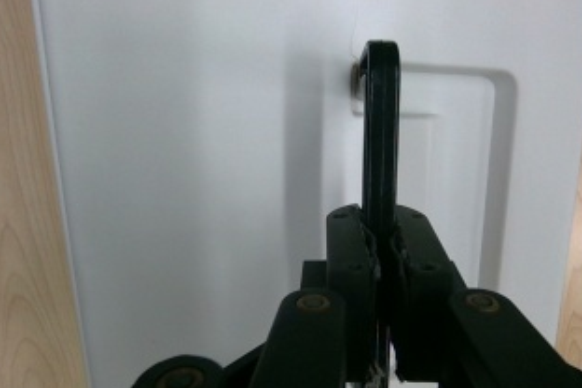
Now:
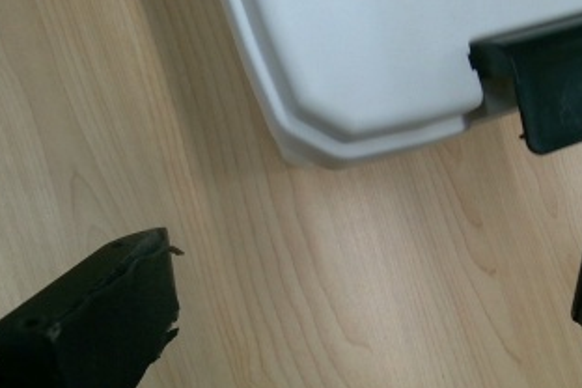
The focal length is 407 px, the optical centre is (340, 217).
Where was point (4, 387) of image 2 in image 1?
on the gripper
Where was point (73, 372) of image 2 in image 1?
on the gripper
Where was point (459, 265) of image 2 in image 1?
hidden
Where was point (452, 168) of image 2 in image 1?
hidden
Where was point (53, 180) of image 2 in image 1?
out of view
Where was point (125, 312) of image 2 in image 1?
on the gripper
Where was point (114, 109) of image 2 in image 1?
[56, 176]
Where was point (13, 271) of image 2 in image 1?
out of view
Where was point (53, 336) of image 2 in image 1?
on the gripper
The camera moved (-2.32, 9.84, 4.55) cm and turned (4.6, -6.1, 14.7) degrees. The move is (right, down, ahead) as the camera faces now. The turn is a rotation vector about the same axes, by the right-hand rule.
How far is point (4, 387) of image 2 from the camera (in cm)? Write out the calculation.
Same point in image 1: it moves with the camera, so can't triangulate
Depth ≈ 5.5 cm
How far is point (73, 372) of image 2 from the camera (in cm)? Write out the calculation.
Same point in image 1: it moves with the camera, so can't triangulate
Depth ≈ 5.9 cm
